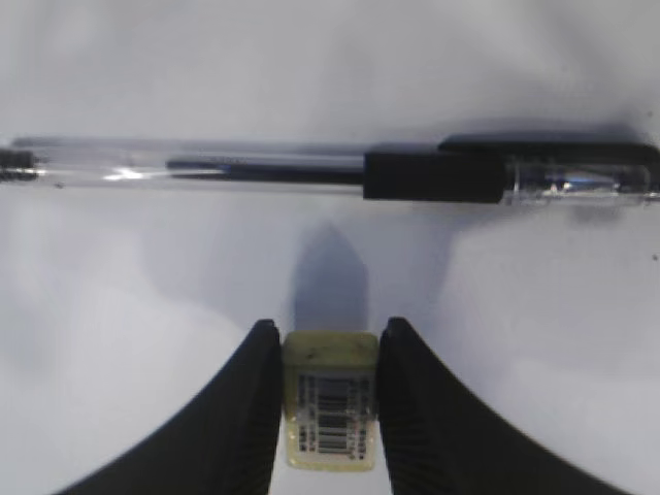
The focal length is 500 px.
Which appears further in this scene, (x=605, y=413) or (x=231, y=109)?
(x=605, y=413)

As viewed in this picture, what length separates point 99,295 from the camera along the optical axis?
0.13 m

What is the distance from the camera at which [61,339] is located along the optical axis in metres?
0.13

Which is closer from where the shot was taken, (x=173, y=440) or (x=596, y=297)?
(x=173, y=440)

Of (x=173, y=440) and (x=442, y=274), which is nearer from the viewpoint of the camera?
(x=173, y=440)

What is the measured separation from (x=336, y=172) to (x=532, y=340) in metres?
0.07

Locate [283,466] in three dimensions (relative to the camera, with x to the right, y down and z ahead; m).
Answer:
(-0.014, 0.068, 0.145)

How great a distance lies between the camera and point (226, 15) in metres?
0.11

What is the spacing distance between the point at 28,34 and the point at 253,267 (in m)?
0.07

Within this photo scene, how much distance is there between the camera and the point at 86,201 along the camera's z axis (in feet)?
0.40

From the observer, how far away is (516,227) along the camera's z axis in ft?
0.39

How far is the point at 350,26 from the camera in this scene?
107mm

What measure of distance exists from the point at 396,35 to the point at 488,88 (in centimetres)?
2.3

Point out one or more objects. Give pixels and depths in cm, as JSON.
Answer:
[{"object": "black grip", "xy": [434, 177], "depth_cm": 10.8}, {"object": "barcode label", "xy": [330, 414], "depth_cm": 11.4}]

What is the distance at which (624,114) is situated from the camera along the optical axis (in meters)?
0.11

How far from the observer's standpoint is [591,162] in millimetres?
109

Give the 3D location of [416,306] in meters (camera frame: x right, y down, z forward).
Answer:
(0.021, 0.020, 0.128)

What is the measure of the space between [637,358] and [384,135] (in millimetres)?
87
